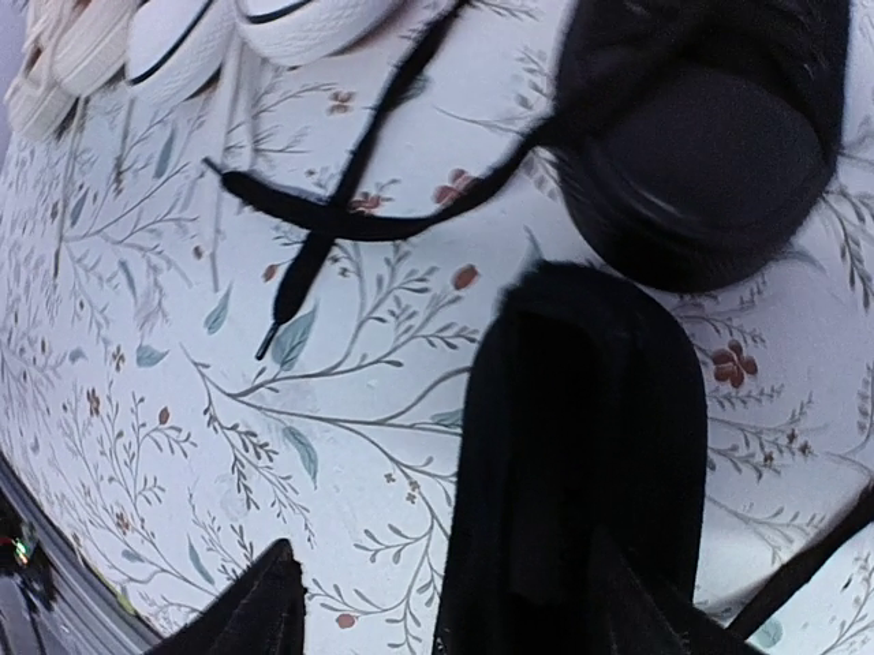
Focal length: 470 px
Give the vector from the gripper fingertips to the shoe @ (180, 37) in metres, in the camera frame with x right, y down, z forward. (-0.122, -0.186, 0.072)
